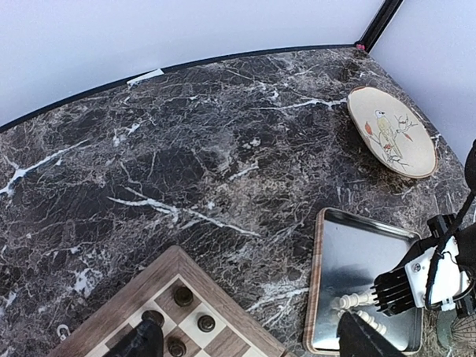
(1) How far from the tips of my gripper is the grey metal tray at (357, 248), in centimetres?
Solution: 26.0 centimeters
(2) How far from the tips of my gripper is the board at (238, 349), in centimetres?
Solution: 14.4 centimeters
